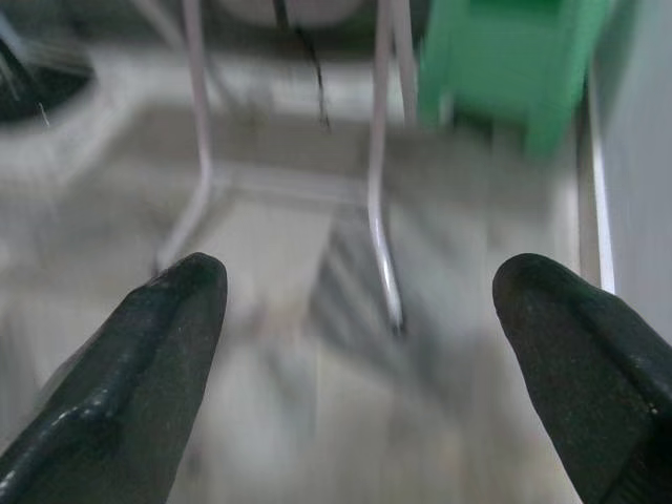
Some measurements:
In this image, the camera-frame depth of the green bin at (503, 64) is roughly 842 millimeters.
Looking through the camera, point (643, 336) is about 64 millimeters away.
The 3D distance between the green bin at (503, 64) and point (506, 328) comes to 888 millimeters.
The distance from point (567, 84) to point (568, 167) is 168 millimeters.
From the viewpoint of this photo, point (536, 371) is 85 millimeters away.
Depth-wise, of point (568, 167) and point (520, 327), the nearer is point (520, 327).
